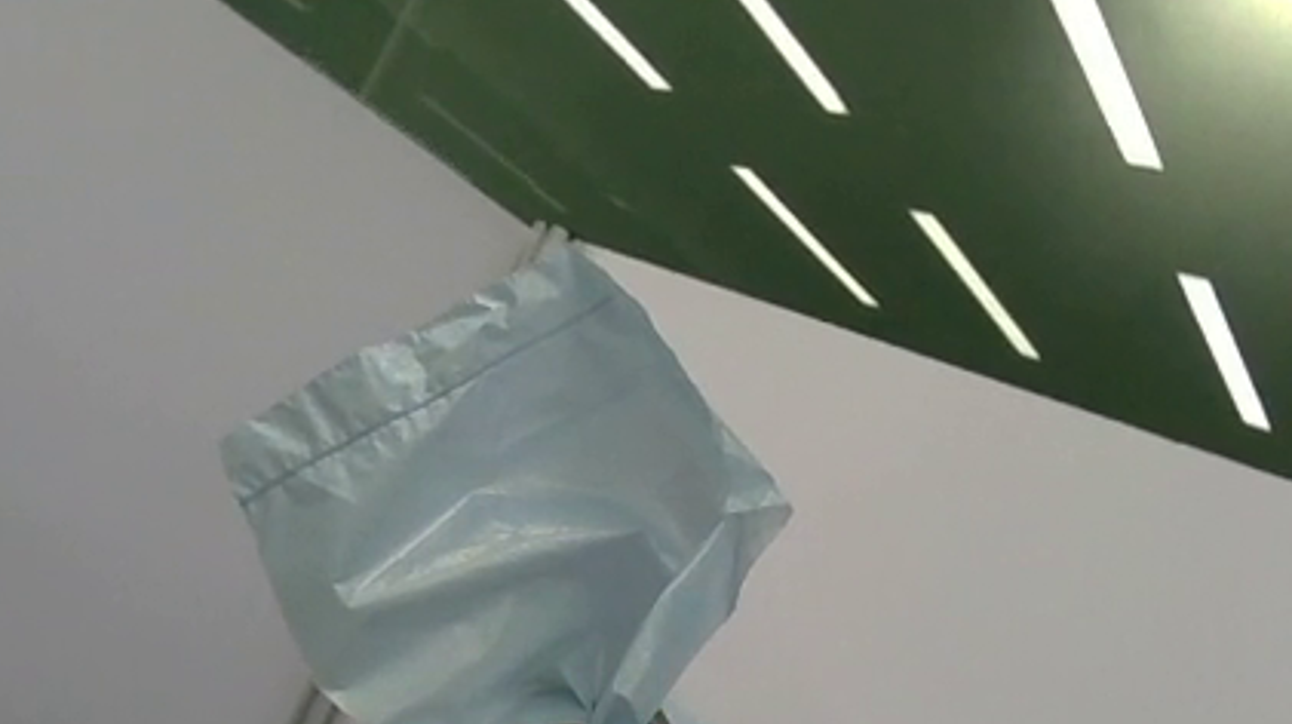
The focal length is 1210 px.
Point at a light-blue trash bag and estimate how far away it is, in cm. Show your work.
Position in the image: (507, 516)
Endpoints: (307, 663), (710, 409)
Apparent span = √((710 − 307)² + (663 − 409)²) = 476 px
Actual span ≈ 4.6 cm
Distance from the camera = focal length × actual span / apparent span = 1210 × 4.6 / 476 = 11.7 cm
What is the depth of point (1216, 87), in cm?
244.7
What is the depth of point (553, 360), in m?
0.114
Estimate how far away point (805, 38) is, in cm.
276.5
